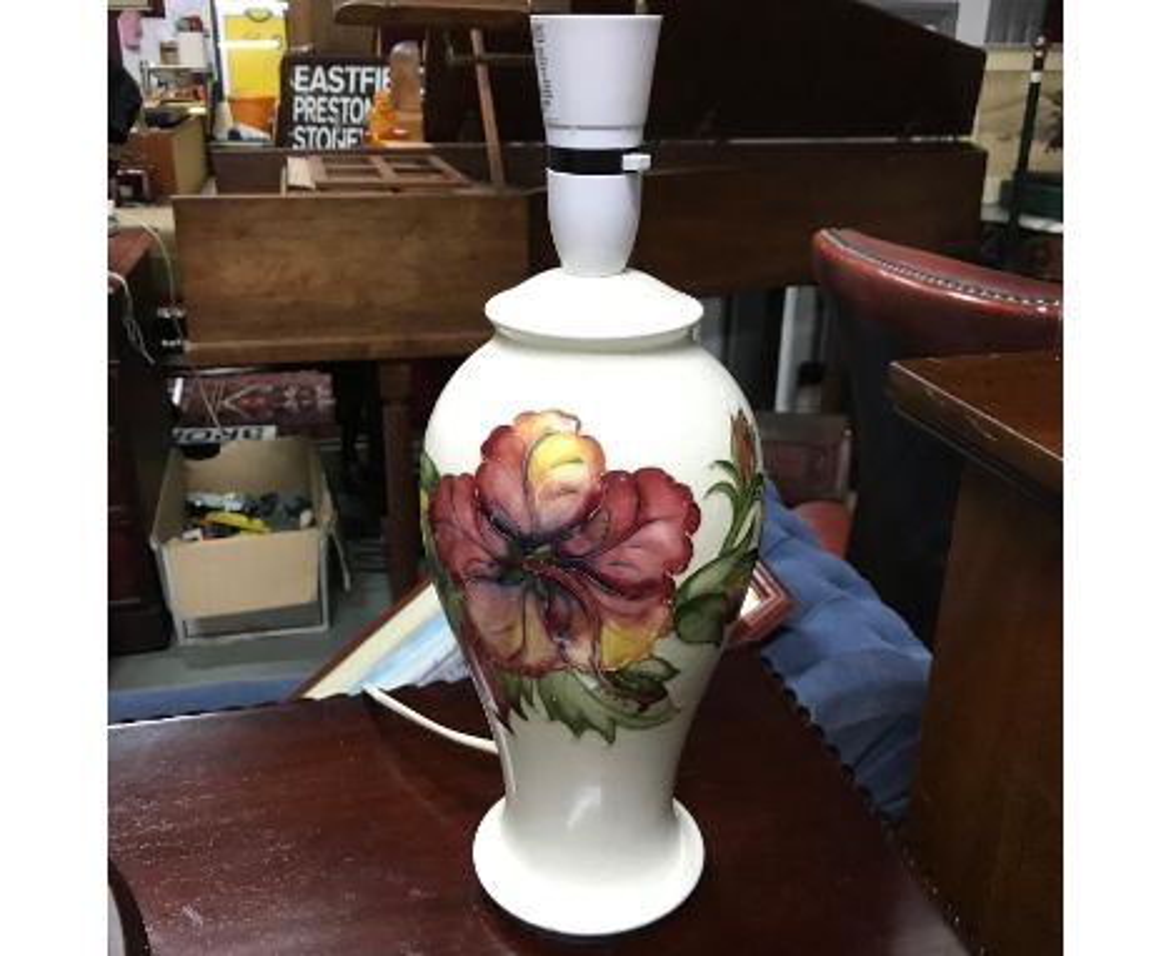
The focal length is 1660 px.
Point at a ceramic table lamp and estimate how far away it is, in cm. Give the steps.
Position in the image: (589, 519)
Opposite edges: (589, 932), (596, 16)
Apparent span = √((596 - 589)² + (932 - 16)²) = 916 px
Physical span ≈ 36.0 cm
Depth = focal length · physical span / apparent span = 1660 · 36.0 / 916 = 65.2 cm
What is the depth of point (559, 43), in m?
0.637
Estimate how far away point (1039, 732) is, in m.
0.710
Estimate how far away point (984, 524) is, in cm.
72.9
